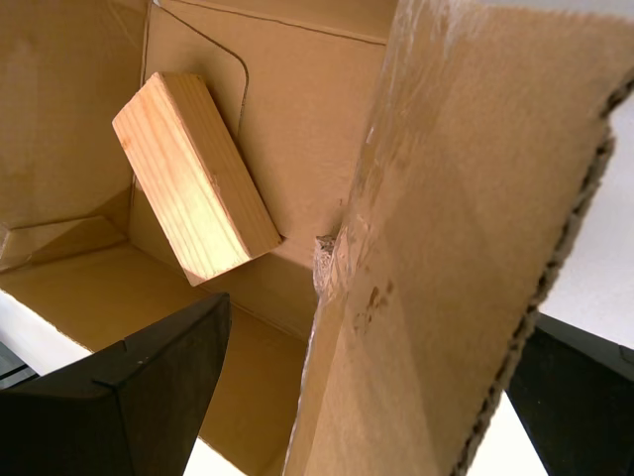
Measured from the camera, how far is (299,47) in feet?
0.763

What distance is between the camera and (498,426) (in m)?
0.225

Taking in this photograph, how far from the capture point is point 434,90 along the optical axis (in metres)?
0.077

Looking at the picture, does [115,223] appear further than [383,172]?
Yes

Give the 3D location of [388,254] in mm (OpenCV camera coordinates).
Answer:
(14, 4, 86)

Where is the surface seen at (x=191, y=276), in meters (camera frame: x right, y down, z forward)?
(-0.091, 0.027, 0.258)

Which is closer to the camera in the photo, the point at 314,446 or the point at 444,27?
the point at 444,27

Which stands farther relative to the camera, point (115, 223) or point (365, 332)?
point (115, 223)

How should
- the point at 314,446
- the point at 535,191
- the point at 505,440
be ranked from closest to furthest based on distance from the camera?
the point at 535,191 < the point at 314,446 < the point at 505,440

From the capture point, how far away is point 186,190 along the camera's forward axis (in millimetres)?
241

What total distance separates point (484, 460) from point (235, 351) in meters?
0.168

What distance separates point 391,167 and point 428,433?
0.185ft

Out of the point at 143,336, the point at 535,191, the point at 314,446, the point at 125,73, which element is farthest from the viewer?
the point at 125,73

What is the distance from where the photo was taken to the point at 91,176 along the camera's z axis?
28.7 cm

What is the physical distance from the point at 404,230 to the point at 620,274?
16.6 centimetres

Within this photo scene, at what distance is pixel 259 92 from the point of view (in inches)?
9.86

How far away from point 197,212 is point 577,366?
0.216 meters

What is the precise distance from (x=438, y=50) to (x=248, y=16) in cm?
20.9

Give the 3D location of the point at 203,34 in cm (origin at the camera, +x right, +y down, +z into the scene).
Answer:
(-8.4, -13.7, 26.2)

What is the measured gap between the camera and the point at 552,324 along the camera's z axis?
0.277 ft

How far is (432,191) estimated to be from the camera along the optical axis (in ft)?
0.237

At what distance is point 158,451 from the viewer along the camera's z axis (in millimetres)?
69

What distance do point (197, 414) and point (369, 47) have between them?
0.655 ft
